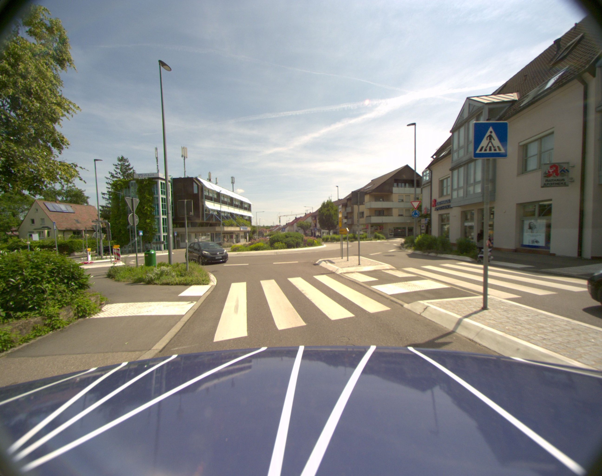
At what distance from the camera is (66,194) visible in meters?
5.39

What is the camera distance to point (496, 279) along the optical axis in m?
6.85

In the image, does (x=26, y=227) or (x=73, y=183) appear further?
(x=26, y=227)

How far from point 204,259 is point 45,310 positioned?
9442mm

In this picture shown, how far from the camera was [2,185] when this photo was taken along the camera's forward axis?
15.4ft

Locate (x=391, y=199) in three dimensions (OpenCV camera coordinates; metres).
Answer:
(17.42, -7.81, 41.05)

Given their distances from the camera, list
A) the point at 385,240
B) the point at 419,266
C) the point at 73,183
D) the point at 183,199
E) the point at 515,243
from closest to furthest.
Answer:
the point at 73,183 → the point at 419,266 → the point at 515,243 → the point at 385,240 → the point at 183,199

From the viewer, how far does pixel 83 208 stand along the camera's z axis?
52.9 metres

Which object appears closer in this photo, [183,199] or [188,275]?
[188,275]

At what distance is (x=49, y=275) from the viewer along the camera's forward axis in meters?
3.75

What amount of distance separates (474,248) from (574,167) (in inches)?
188

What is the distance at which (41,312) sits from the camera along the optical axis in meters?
3.55

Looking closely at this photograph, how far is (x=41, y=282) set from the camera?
3.61 m

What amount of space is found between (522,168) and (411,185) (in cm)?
3406

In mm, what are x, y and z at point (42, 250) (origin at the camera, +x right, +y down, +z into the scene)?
(-47991, 1923, 39124)

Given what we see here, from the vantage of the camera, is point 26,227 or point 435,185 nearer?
point 435,185

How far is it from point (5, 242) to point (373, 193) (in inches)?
2926

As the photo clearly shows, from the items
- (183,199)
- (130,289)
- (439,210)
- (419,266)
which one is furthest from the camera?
(183,199)

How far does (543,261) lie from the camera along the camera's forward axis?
364 inches

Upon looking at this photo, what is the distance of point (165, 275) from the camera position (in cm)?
782

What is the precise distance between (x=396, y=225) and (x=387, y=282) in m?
39.4

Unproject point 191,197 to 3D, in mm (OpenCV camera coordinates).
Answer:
(-21198, -8112, 40482)

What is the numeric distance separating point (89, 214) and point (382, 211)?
70.0m
